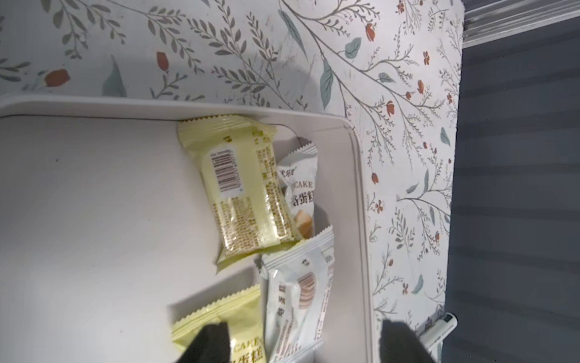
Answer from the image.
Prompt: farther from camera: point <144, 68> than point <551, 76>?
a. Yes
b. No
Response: b.

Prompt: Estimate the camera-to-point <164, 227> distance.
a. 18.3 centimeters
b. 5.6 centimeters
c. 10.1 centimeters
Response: a.

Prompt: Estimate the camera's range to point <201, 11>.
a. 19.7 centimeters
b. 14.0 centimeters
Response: a.

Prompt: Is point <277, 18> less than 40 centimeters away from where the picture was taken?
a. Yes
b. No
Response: a.

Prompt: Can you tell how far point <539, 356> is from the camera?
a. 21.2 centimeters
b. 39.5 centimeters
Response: b.

